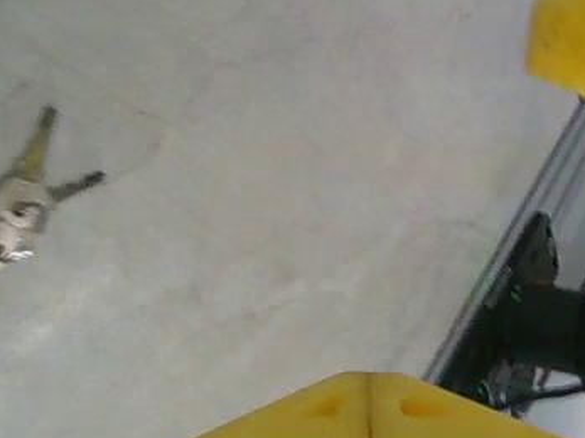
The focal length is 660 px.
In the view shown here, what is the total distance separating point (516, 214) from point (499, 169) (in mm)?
51

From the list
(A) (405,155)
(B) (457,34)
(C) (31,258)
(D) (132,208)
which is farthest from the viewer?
(B) (457,34)

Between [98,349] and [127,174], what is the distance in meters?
0.06

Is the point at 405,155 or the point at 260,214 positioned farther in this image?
the point at 405,155

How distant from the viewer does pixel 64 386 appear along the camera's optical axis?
0.786 ft

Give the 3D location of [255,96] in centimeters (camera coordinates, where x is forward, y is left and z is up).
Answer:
(29.2, 1.6, 5.4)

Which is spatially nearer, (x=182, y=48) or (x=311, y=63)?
(x=182, y=48)

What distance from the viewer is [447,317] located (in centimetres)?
44.9

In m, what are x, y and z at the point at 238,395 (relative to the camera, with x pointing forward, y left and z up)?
(0.304, 0.023, -0.077)

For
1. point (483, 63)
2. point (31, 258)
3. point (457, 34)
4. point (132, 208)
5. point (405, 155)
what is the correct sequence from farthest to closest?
point (483, 63)
point (457, 34)
point (405, 155)
point (132, 208)
point (31, 258)

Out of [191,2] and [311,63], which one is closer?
[191,2]

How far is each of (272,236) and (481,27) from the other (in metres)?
0.25

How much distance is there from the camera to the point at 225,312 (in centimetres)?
29.2

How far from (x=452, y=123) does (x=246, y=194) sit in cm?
19.2

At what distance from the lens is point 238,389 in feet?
1.00

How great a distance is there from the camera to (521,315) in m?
0.48

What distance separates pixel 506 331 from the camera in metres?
0.49

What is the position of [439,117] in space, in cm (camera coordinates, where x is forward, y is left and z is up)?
(41.5, -9.4, 6.5)

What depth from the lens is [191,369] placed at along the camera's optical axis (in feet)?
0.92

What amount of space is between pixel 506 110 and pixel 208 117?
0.30 meters

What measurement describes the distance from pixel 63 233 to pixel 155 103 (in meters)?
0.06

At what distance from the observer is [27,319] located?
0.23 m

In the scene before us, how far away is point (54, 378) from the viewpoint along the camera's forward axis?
237mm
